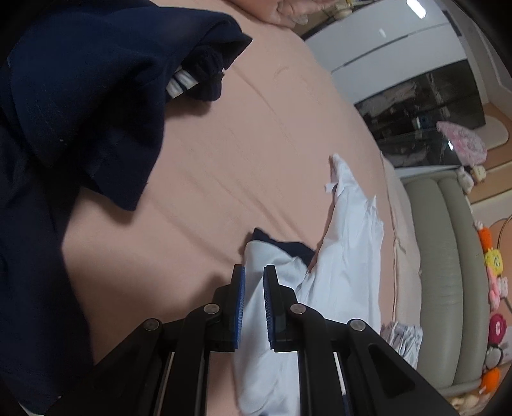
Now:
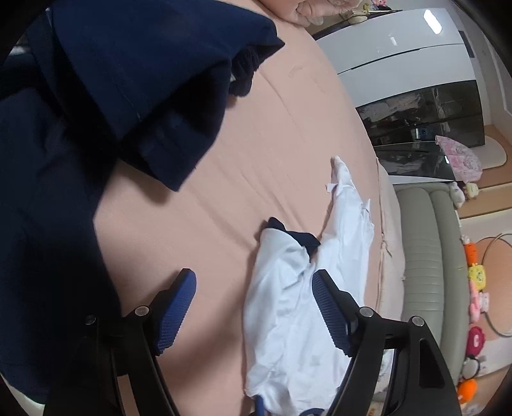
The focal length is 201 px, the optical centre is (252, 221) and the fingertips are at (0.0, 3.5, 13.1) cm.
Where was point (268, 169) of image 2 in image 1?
[251, 176]
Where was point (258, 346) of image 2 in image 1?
[248, 373]
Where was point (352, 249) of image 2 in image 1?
[359, 252]
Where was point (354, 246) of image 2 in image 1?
[362, 248]
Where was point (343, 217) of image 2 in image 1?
[347, 218]
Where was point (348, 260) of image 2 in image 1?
[356, 265]
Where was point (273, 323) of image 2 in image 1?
[264, 348]
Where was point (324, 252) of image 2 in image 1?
[325, 260]
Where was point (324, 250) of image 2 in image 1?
[325, 257]
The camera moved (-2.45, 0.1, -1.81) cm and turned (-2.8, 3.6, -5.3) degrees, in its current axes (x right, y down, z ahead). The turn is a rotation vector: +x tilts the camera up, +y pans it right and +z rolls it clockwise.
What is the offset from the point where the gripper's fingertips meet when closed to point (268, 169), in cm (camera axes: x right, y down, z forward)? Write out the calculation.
In image 1: (251, 176)
Lens distortion: small
Corrected for the turn = (251, 176) rotated by (2.8, -3.6, 5.3) degrees = (243, 165)
Parallax in x = 243 − 268 = -25 px
Pixels from centre = 243 − 252 = -9 px
Depth = (focal length × move right − pixels from centre × move ahead) ÷ parallax = (201 × (-2.45) − (-9) × (-1.81)) ÷ (-25) = (-492.45 − 16.29) ÷ (-25) = -508.74 ÷ (-25) = 20.3 cm
Right of the camera ≈ 1.7 cm
Down from the camera ≈ -5.4 cm
From the fingertips = (right, down, depth) − fingertips = (1.7, -5.4, 20.3) − (0.0, 3.5, 13.1) = (1.7, -8.9, 7.2) cm
Between the fingers? no
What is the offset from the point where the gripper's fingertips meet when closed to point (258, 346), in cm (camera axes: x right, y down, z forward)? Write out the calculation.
In image 1: (248, 373)
Lens distortion: too large to triangulate
Depth ≈ 13.9 cm
Right of the camera ≈ 0.5 cm
Down from the camera ≈ 10.1 cm
From the fingertips = (right, down, depth) − fingertips = (0.5, 10.1, 13.9) − (0.0, 3.5, 13.1) = (0.5, 6.6, 0.8) cm
Between the fingers? no
